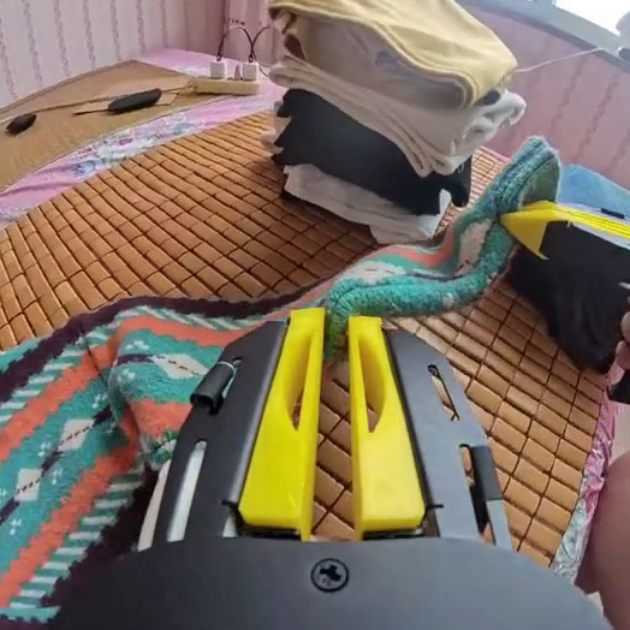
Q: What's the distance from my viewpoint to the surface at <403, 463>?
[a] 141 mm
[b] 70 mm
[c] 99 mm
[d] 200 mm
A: [b]
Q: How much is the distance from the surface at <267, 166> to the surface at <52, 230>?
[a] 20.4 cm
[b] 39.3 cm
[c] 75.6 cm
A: [b]
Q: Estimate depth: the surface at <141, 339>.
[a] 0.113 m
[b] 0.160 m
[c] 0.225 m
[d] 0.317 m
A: [d]
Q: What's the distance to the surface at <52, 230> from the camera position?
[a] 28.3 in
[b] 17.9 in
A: [b]
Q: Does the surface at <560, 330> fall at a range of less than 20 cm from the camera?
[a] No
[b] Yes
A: [a]
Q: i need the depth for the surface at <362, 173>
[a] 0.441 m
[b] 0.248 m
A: [a]
